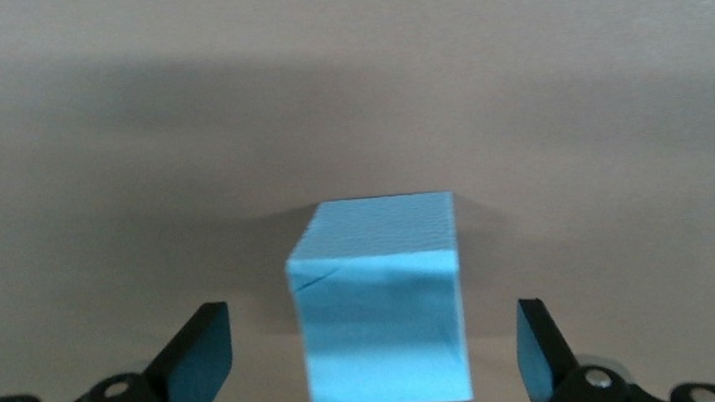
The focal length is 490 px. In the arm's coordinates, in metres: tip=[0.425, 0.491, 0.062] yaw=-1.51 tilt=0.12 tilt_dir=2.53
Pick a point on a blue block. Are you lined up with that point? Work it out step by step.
Blue block: pixel (373, 264)
Where the gripper would land: (374, 310)
Gap right in the image ≈ 0.000 m
Gap up in the image ≈ 0.017 m
Image right, in the arm's axes = (cos(yaw), sin(yaw)) = (cos(-1.51), sin(-1.51)) = (0.061, -0.998)
Image up, in the arm's axes = (-sin(yaw), cos(yaw)) = (0.998, 0.061)
Move = gap right × image right + gap up × image up = 0.000 × (0.061, -0.998) + 0.017 × (0.998, 0.061) = (0.017, 0.001) m
New position = tip + move = (0.425, 0.491) + (0.017, 0.001) = (0.442, 0.492) m
Length of the move = √(0.017² + 0.001²) = 0.017 m
Lined up (within 0.02 m)? 0.017 < 0.02, so yes
